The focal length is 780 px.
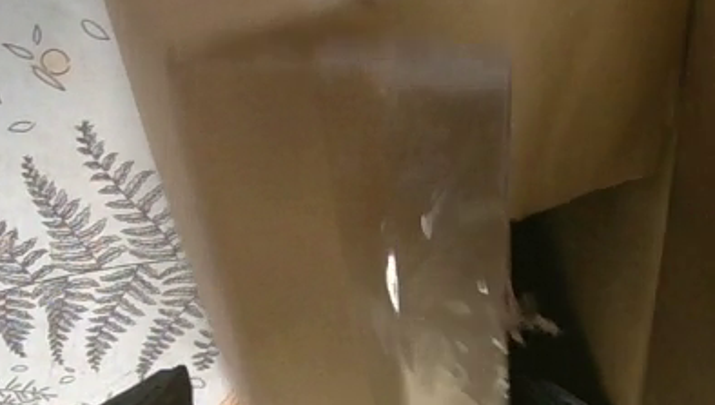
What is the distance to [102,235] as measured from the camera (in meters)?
0.251

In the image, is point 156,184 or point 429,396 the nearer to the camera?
point 429,396

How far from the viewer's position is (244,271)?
126mm

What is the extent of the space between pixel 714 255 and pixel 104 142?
6.75 inches

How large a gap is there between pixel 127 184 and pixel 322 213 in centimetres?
14.3

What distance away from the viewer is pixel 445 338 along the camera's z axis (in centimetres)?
13.0

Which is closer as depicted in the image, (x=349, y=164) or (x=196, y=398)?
(x=349, y=164)

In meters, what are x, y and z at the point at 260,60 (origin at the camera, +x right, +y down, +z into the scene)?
(-0.013, -0.019, 0.110)

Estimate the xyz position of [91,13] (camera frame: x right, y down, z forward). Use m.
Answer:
(-0.073, -0.051, 0.220)

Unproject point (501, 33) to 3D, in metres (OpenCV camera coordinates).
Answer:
(0.023, -0.026, 0.128)

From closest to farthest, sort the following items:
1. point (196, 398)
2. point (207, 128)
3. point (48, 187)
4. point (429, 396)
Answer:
1. point (207, 128)
2. point (429, 396)
3. point (48, 187)
4. point (196, 398)

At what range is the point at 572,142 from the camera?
5.68 inches

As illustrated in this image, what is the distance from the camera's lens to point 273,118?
0.372ft

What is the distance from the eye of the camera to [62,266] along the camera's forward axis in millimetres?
251

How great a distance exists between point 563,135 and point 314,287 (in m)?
0.054

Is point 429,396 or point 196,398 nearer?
point 429,396

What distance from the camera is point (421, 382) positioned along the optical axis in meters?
0.133

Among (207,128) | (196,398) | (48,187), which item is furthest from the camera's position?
(196,398)

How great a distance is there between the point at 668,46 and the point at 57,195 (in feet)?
0.583

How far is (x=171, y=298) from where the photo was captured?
271 millimetres

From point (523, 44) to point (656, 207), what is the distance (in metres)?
0.052

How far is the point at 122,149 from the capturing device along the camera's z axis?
9.48 inches
